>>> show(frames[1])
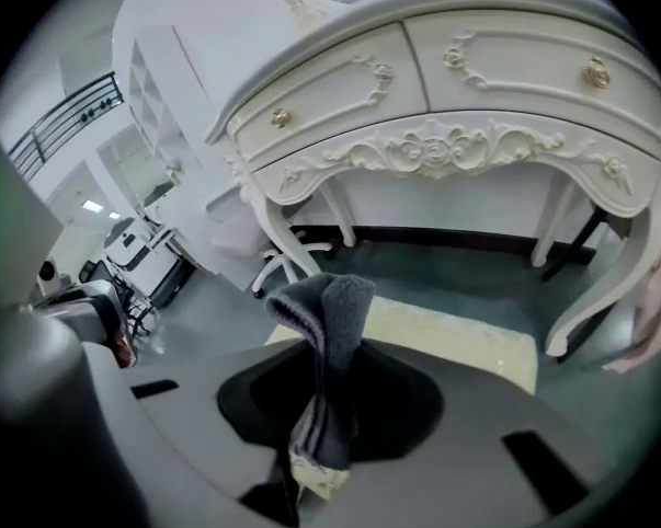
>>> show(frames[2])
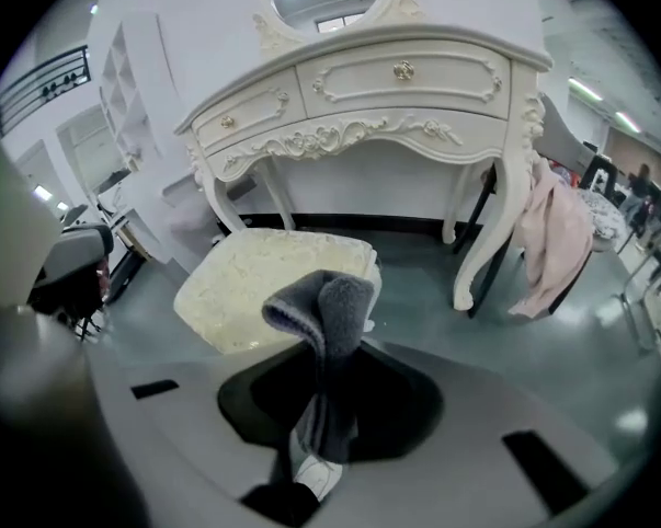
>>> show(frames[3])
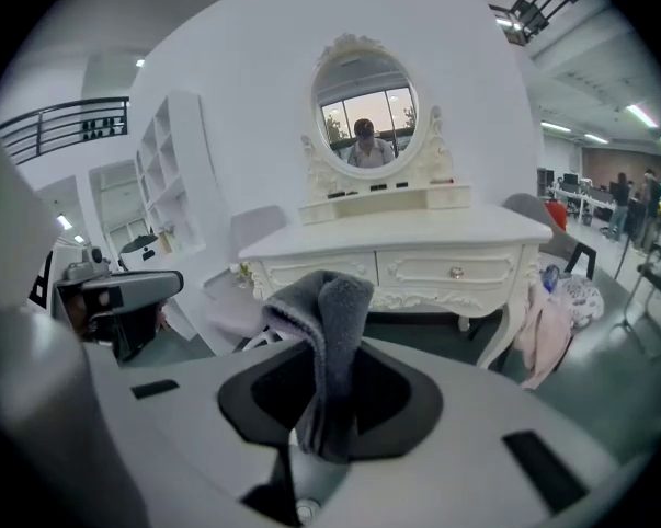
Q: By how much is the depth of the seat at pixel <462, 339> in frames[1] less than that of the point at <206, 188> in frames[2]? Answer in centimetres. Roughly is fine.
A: 37 cm.
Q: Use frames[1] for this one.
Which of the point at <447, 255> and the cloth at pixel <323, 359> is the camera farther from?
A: The point at <447, 255>.
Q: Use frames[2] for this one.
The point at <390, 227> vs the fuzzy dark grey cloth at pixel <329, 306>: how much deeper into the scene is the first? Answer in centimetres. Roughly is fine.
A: 79 cm.
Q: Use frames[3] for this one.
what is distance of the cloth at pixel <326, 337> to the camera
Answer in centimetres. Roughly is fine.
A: 9 cm.
